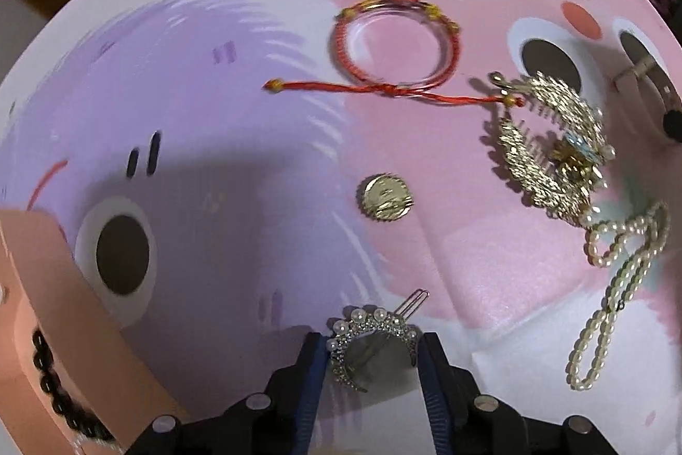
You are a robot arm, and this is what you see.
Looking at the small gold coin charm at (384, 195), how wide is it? roughly 2.0 centimetres
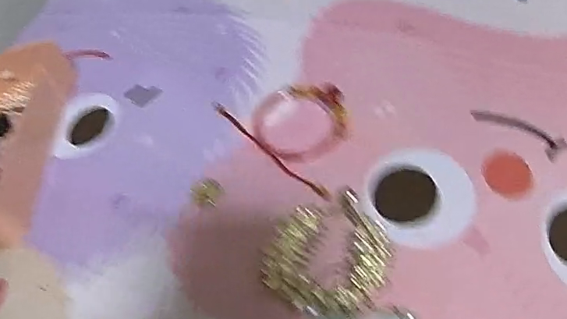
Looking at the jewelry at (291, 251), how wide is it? roughly 6.9 centimetres
